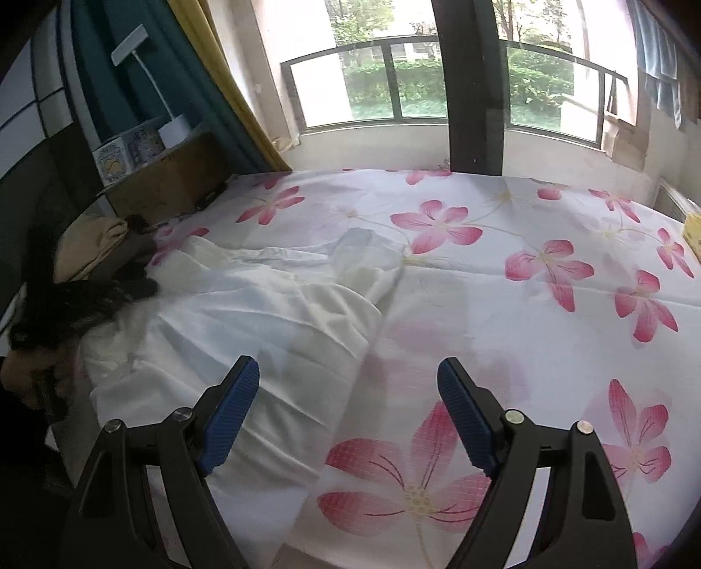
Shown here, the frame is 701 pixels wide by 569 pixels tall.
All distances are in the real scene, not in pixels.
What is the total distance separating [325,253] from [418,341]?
0.136 meters

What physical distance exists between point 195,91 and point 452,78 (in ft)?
1.399

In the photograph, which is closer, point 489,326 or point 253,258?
point 489,326

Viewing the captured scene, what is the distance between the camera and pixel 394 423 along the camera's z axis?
0.145 m

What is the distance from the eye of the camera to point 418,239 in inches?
10.22

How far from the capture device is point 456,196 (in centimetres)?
30.7

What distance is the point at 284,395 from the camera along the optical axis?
0.453 feet

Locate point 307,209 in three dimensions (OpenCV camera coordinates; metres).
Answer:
(-0.055, -0.109, 0.347)

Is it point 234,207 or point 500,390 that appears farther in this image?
point 234,207

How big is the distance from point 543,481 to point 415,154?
1.731 metres

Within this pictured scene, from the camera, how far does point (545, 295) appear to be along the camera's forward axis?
7.03 inches

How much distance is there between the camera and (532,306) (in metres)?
0.175

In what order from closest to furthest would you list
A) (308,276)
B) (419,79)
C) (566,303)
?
1. (566,303)
2. (308,276)
3. (419,79)

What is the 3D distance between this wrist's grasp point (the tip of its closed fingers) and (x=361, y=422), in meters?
0.047

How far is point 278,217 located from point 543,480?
384mm

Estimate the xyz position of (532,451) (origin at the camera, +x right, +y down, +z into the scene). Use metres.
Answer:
(0.052, 0.045, 0.054)

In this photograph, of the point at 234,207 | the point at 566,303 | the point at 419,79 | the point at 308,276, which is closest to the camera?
the point at 566,303

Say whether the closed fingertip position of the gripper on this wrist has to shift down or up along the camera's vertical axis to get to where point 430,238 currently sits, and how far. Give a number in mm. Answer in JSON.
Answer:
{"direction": "up", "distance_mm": 89}

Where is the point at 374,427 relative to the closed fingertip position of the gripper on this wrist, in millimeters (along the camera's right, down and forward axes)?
(14, 44, 17)

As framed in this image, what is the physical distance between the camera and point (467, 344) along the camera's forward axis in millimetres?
170

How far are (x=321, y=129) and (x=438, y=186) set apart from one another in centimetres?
177.2

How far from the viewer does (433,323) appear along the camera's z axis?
0.189 meters

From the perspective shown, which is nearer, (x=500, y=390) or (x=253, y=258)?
(x=500, y=390)

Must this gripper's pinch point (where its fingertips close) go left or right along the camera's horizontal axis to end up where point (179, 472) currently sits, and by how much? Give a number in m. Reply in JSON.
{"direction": "left", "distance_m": 0.044}

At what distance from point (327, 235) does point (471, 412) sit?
247mm

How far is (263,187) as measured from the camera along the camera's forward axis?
43.4cm

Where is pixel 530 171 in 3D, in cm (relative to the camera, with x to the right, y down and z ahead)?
(116.4, -77.4, 132.2)
